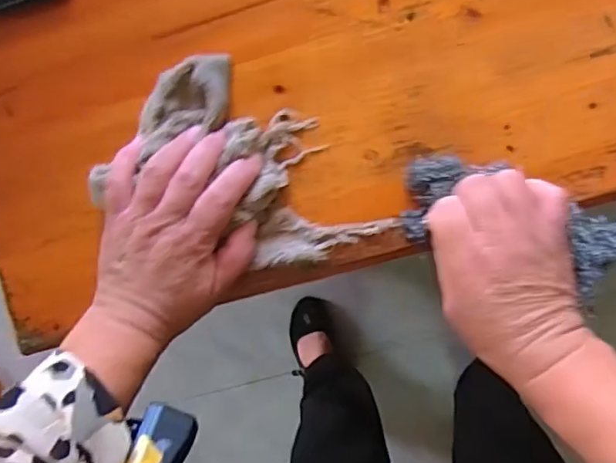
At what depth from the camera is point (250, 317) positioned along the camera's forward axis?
123.5 cm

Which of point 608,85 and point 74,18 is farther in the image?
point 74,18

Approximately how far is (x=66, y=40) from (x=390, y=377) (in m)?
0.817

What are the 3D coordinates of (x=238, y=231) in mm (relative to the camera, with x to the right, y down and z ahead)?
(-47, -1, 398)

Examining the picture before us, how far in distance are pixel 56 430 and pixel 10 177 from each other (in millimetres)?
225

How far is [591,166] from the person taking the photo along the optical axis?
1.226 ft

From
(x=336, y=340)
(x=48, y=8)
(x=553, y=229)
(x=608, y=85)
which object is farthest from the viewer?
(x=336, y=340)

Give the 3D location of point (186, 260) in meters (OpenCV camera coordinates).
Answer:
(-0.078, 0.018, 0.382)

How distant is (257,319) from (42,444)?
3.055 feet

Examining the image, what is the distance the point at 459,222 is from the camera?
33.7 cm

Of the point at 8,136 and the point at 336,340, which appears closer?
the point at 8,136

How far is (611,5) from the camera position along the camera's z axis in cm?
36.2

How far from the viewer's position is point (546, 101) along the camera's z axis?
0.377 meters

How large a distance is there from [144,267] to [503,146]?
0.256 metres

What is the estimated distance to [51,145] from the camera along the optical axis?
449mm

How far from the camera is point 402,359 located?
1.048 m

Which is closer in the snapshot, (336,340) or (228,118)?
(228,118)

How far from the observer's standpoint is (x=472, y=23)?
0.381 meters

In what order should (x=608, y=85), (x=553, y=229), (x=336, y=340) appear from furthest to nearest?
(x=336, y=340) > (x=608, y=85) > (x=553, y=229)

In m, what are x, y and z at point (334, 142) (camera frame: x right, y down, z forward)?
(0.020, -0.064, 0.401)

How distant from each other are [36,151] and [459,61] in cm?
32.6

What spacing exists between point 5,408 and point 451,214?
0.272 m

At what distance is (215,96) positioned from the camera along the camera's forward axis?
0.402 metres
